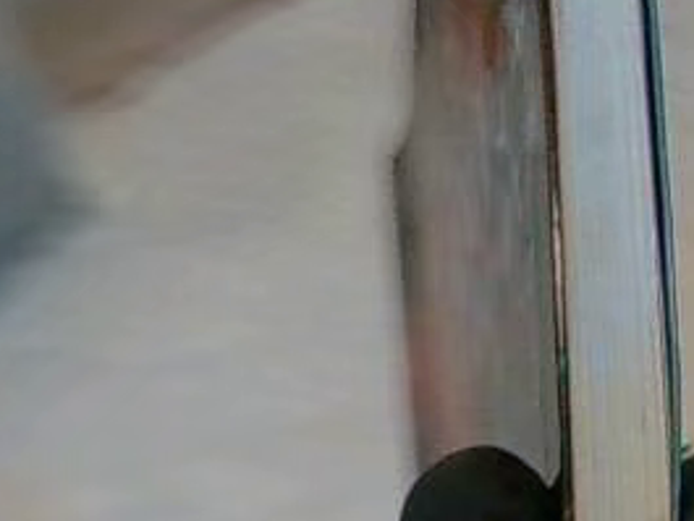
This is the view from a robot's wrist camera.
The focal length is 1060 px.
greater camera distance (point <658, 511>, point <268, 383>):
point <268, 383>
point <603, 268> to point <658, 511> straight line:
2 cm
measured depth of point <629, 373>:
9 cm
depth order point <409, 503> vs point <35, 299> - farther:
point <35, 299>
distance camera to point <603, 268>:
9 cm
